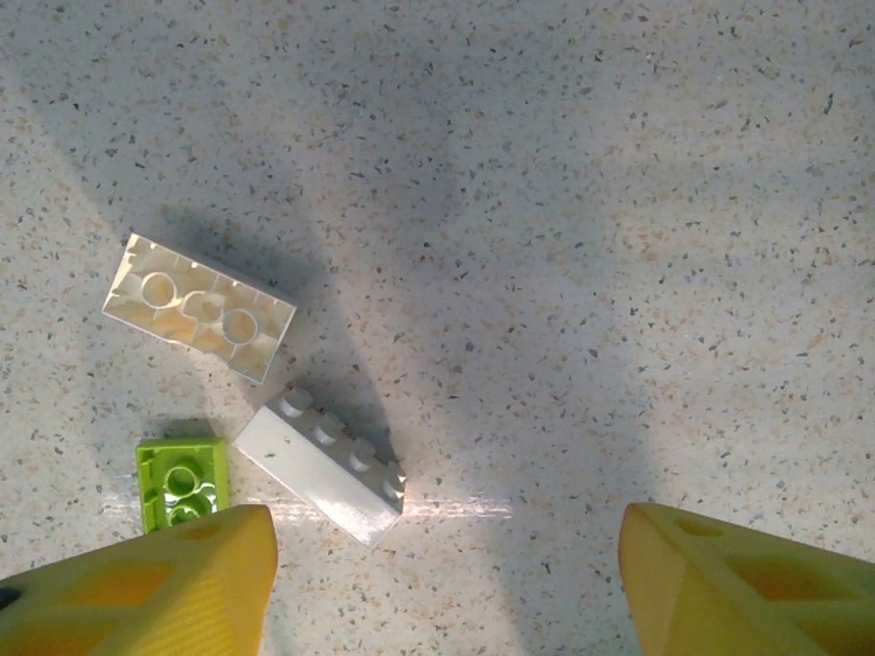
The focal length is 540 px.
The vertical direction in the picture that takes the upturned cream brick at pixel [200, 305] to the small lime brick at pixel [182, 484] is down.
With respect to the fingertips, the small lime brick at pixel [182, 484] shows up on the left side of the frame.
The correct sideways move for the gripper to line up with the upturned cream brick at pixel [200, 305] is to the left.
